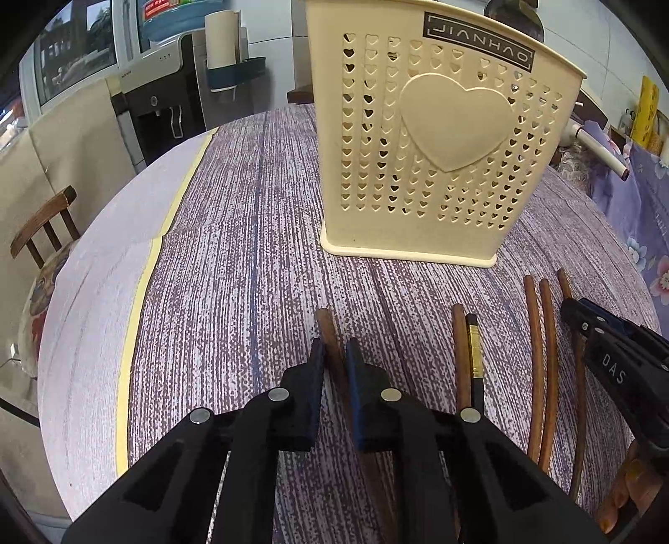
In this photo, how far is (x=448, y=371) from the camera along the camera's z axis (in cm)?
12.1

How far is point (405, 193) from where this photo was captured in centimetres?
13.0

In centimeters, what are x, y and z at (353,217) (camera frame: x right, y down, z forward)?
(1.0, -3.8, 14.9)

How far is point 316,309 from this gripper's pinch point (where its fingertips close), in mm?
26

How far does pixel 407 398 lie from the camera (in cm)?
7.6

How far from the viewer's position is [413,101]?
0.087 metres

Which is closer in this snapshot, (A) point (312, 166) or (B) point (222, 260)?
(B) point (222, 260)

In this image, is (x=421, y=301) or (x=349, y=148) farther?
(x=421, y=301)

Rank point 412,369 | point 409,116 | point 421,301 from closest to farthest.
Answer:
point 409,116 < point 412,369 < point 421,301

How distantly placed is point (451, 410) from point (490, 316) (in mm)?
66

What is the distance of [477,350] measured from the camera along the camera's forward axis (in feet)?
0.400

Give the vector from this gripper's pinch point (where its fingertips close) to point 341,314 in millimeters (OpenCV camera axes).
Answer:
(4, -16, 12)

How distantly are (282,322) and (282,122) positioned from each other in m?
0.356

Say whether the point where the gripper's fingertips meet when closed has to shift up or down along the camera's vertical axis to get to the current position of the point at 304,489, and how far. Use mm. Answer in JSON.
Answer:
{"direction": "down", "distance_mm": 59}

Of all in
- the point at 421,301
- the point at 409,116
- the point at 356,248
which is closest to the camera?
the point at 409,116

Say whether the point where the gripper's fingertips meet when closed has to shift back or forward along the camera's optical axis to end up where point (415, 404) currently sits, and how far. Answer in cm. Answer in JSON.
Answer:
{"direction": "back", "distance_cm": 5.8}

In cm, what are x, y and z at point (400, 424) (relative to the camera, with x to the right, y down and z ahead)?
(1.9, 4.1, 6.4)

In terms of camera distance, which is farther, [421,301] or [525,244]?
[525,244]

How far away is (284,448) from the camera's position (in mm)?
65

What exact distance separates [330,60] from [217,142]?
31.1 cm

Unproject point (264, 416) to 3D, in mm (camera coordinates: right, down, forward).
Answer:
(-21, 41, 67)

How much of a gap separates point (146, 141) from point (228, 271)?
0.821m

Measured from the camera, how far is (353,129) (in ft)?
0.335

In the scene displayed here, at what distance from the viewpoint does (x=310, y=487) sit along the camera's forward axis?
87 millimetres

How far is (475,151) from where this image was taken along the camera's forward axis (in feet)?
0.329

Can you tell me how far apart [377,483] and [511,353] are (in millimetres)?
106
